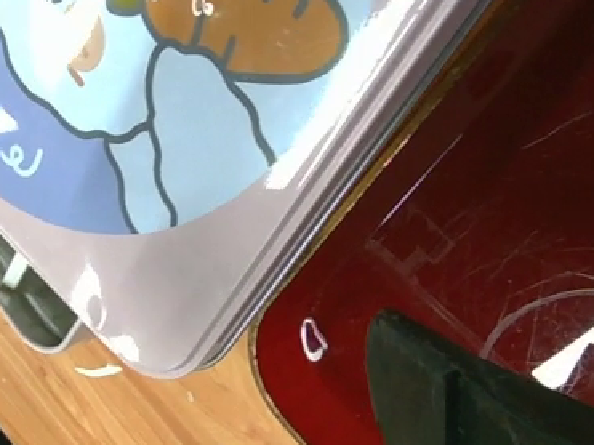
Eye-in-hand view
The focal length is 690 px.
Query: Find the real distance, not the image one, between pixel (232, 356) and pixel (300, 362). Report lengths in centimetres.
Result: 3.9 cm
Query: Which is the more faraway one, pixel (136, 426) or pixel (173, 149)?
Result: pixel (136, 426)
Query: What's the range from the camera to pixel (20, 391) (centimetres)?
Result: 34.3 cm
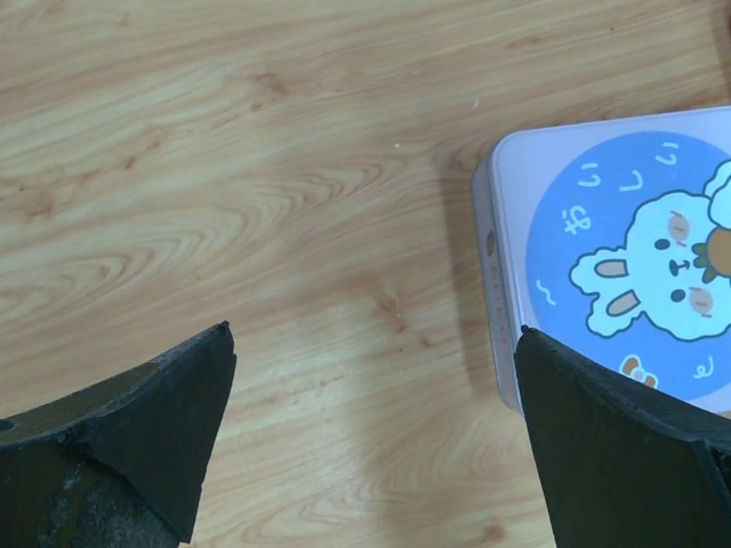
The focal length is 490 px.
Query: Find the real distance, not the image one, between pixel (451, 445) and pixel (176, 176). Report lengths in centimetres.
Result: 26.8 cm
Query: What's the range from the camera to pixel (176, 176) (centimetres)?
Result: 34.8 cm
